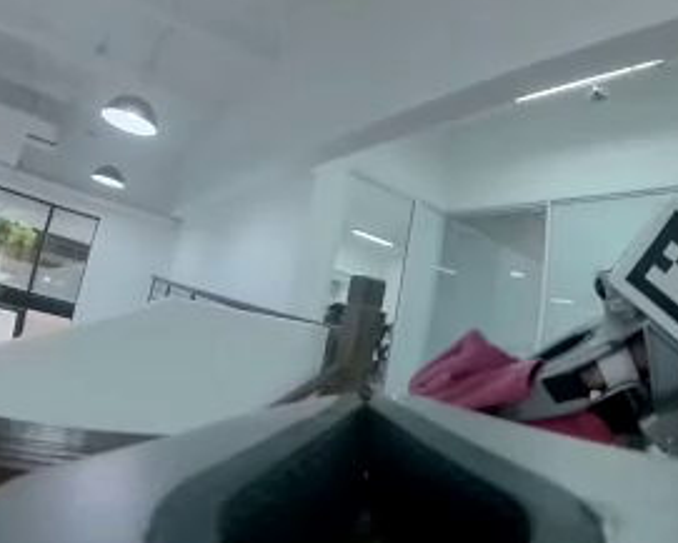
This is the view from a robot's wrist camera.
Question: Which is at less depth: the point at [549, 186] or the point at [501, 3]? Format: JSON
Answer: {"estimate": "point at [501, 3]"}

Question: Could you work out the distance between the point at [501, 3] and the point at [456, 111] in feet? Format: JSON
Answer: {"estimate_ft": 1.8}

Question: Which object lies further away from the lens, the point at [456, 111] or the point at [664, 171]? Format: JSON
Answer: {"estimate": "point at [664, 171]"}

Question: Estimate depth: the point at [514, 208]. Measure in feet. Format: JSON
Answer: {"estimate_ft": 10.3}

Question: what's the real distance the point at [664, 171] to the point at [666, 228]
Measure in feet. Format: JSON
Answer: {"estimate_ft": 9.8}

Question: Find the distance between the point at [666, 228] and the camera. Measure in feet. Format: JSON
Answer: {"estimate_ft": 0.6}

